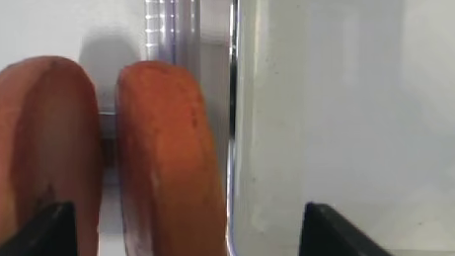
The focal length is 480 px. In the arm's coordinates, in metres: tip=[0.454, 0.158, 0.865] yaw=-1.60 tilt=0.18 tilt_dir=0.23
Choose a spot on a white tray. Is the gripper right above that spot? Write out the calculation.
White tray: pixel (240, 142)
Spot straight below the gripper: (189, 222)
Gap right in the picture ≈ 0.019 m
Gap up in the picture ≈ -0.002 m
Picture right, in the arm's axes = (cos(yaw), sin(yaw)) = (cos(-1.60), sin(-1.60)) = (-0.029, -1.000)
Picture up, in the arm's axes = (-sin(yaw), cos(yaw)) = (1.000, -0.029)
Move = gap right · picture right + gap up · picture up = 0.019 · (-0.029, -1.000) + (-0.002) · (1.000, -0.029) = (-0.003, -0.019) m
Target = tip + move = (0.454, 0.158) + (-0.003, -0.019) = (0.451, 0.139) m
Length of the move = √((-0.003)² + (-0.019)²) = 0.019 m
Lined up (within 0.02 m)? 0.019 < 0.02, so yes
